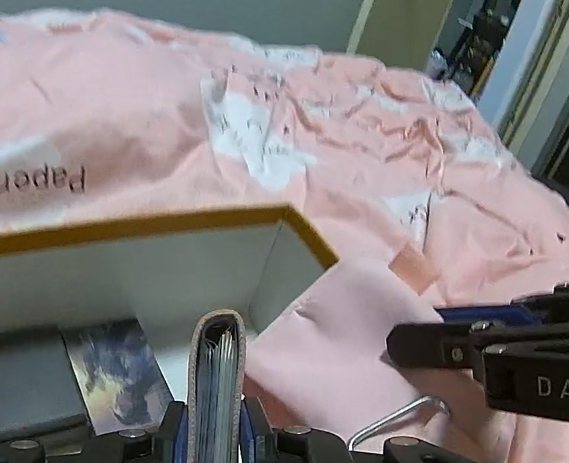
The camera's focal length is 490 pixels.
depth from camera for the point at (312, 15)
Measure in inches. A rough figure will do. 79 in
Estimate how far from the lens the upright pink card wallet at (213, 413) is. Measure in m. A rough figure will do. 0.12 m
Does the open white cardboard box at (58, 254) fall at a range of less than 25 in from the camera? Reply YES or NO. YES
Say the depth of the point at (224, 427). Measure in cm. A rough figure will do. 12 cm
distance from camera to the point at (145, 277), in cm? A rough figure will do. 31 cm
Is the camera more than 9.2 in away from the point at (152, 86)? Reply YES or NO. YES
